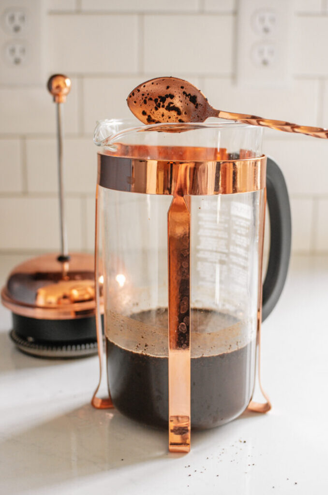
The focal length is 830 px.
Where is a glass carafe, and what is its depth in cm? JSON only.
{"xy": [186, 268], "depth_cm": 47.6}
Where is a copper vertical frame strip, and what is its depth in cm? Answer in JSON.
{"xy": [179, 315], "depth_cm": 48.0}
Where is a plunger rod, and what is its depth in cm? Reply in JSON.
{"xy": [59, 97], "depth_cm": 63.9}
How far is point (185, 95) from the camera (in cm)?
49.1
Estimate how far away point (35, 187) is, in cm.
90.1
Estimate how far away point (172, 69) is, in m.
0.864
